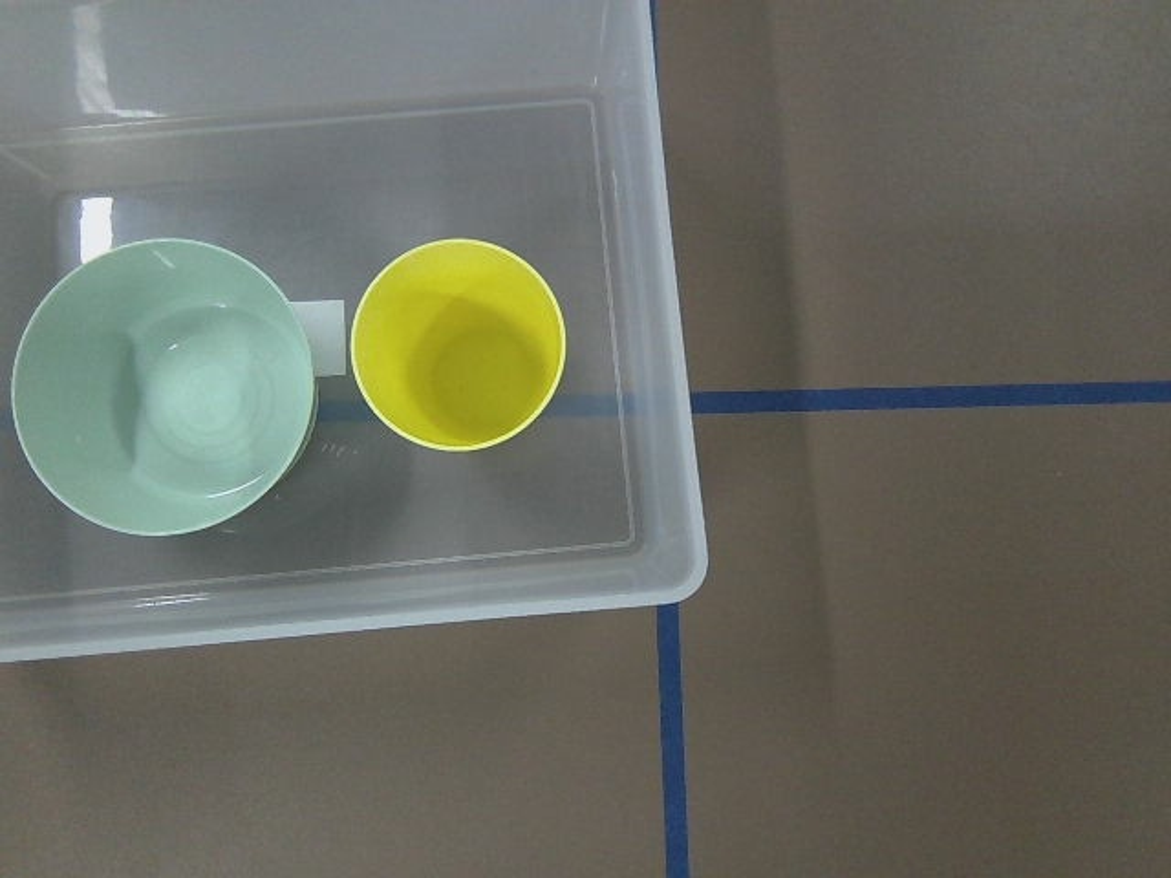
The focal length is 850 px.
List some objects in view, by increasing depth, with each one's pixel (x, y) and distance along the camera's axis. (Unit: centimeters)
light green bowl: [161, 386]; 38.0 cm
yellow cup: [458, 344]; 38.4 cm
clear plastic bin: [319, 145]; 39.6 cm

